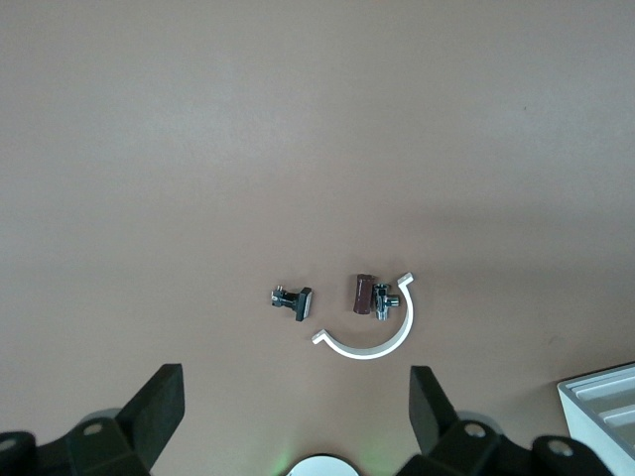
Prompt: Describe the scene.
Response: A plain beige surface holds a few small items near the middle, including a white curved piece, a dark brown cylinder and two small dark fittings. Black gripper jaws reach in from the bottom, and part of a pale container shows at the lower right.

Prompt: Is the point at pixel <295, 300> out past 140 centimetres from the camera? Yes or no?
Response: No

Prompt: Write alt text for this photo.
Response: A robot gripper's view of several small parts lying on a plain beige surface.

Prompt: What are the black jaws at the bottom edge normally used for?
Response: They are normally used for gripping and holding objects.

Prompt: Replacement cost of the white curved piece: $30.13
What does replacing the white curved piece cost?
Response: Replacing it costs $30.13.

